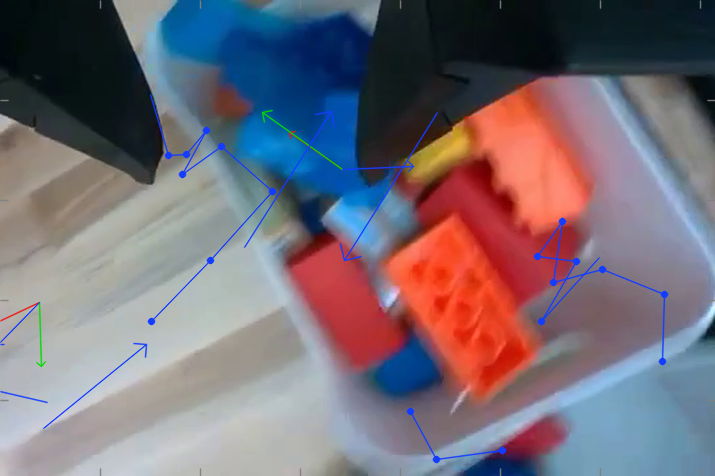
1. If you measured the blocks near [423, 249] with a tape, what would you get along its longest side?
Roughly 7 cm
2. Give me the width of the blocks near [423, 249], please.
Roughly 4 cm
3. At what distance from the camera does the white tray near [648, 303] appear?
Roughly 15 cm
